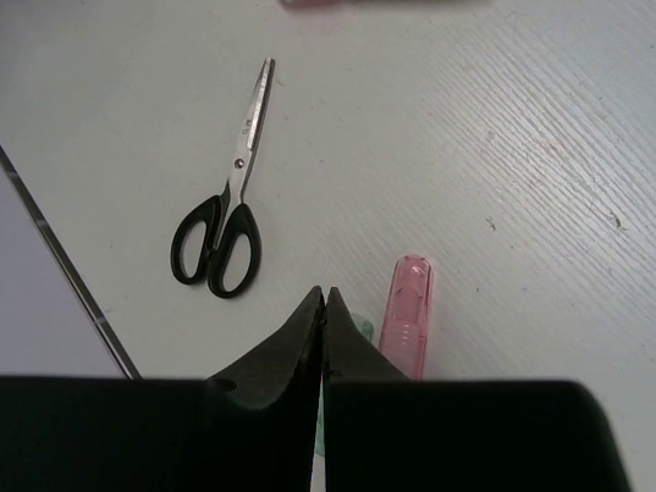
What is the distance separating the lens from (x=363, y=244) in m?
0.28

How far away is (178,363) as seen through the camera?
329mm

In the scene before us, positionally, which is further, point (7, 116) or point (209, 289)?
point (7, 116)

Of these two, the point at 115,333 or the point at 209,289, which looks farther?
the point at 115,333

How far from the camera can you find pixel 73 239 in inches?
14.47

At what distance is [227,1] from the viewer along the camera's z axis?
1.072 ft

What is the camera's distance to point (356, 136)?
0.29 meters

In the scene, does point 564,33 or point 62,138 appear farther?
point 62,138

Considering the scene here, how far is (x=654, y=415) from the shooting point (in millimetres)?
228

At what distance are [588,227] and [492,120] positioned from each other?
7.7 centimetres

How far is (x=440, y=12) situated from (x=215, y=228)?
0.627 feet

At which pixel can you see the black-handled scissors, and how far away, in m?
(225,220), 0.315 m

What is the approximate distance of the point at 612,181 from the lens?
0.784 ft

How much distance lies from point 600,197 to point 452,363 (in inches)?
4.63

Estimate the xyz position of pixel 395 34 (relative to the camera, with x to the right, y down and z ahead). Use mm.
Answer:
(40, -126, 284)

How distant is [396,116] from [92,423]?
270 mm

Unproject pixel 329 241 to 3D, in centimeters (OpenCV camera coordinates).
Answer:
(0.1, -0.3, 29.4)

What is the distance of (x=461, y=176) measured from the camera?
0.27 m
